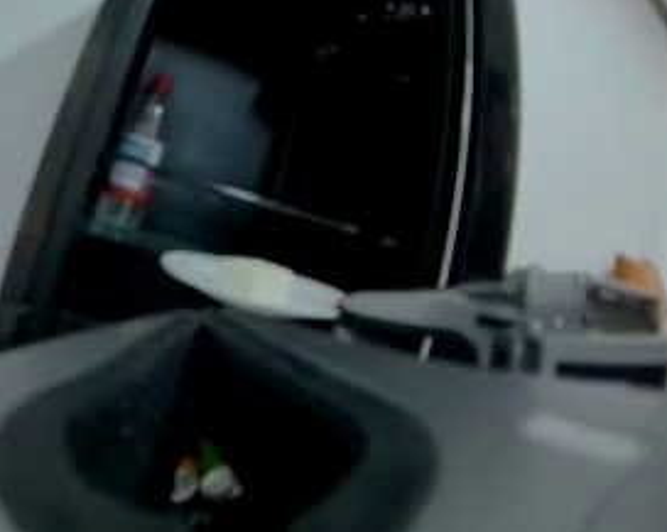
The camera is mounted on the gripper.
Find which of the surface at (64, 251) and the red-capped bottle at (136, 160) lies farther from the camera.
It would be the red-capped bottle at (136, 160).
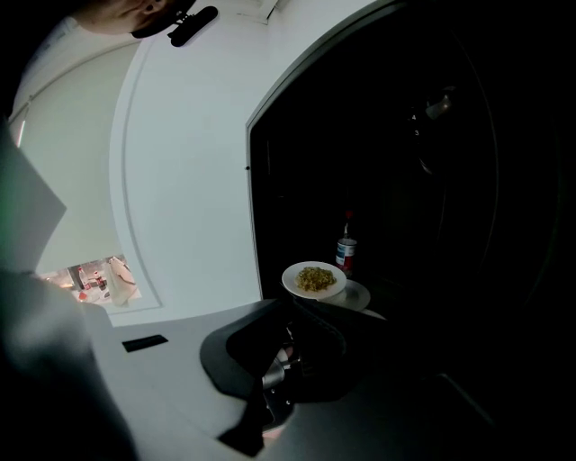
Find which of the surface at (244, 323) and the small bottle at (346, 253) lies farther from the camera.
It would be the small bottle at (346, 253).
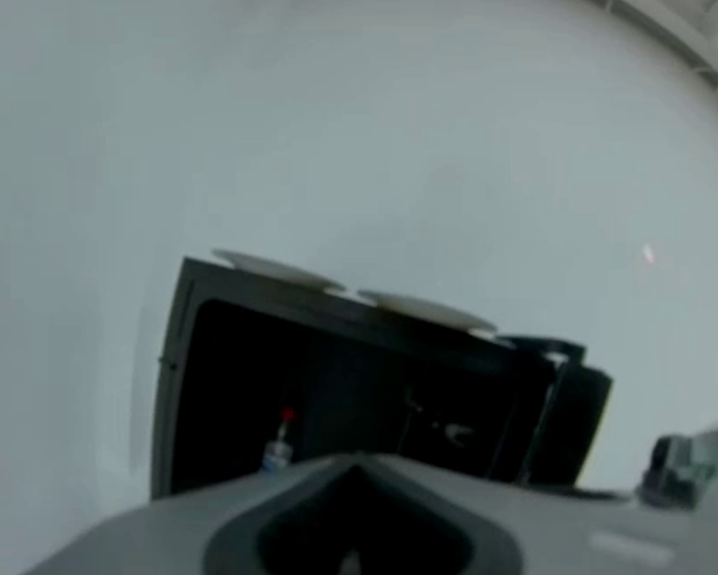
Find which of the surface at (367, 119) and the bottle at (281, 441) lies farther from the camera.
It would be the surface at (367, 119).
